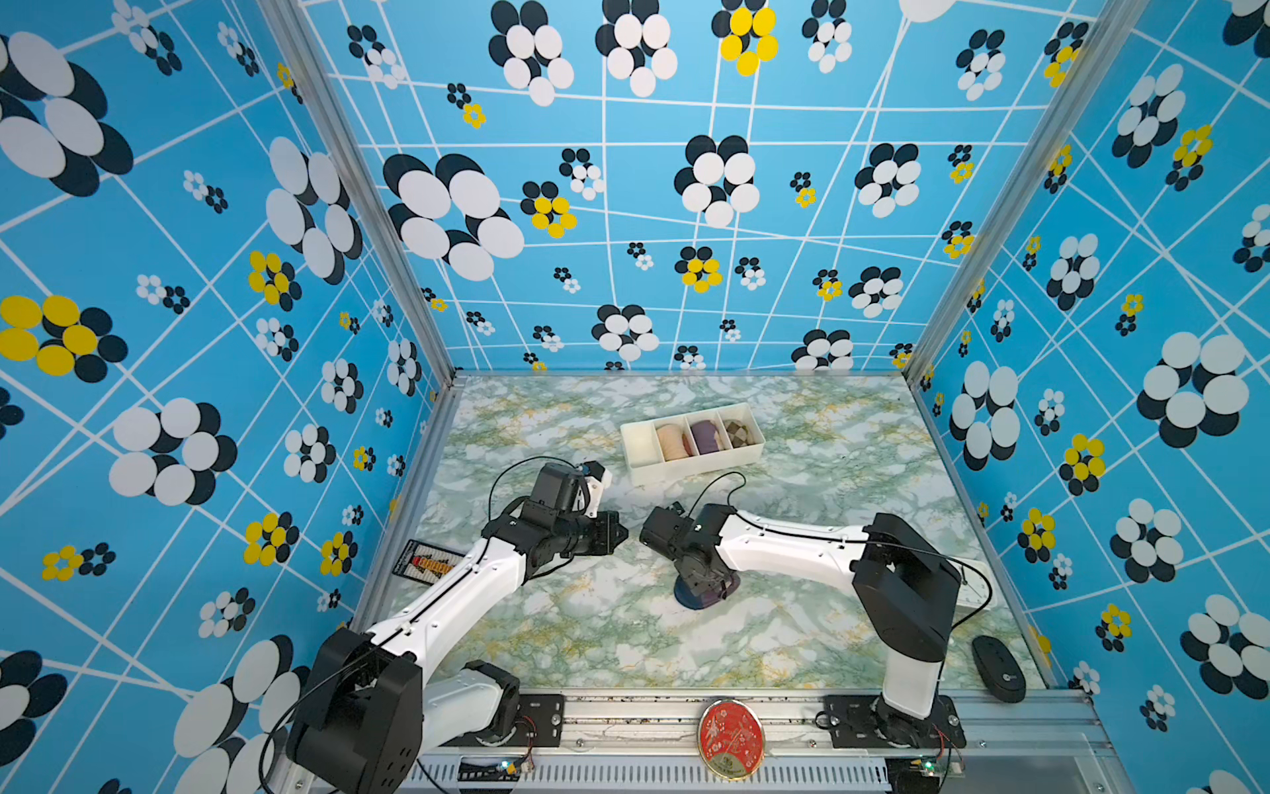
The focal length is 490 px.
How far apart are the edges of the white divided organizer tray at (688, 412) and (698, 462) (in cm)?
11.6
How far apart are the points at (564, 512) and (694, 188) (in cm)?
64.3
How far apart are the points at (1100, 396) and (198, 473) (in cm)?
126.5
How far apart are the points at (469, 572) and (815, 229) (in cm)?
87.6
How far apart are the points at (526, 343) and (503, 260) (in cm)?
23.3
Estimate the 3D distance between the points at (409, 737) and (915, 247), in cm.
114.0
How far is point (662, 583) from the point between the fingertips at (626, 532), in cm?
13.4
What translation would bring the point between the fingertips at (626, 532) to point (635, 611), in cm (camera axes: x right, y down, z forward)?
1.5, 14.4, 2.3
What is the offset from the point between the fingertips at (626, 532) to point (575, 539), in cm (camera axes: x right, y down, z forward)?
-6.8, -2.1, -12.8
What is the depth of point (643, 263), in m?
1.04
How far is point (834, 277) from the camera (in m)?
1.06
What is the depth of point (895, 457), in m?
1.06
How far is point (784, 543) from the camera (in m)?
0.55
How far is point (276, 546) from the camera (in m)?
0.72
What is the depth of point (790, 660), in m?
0.81
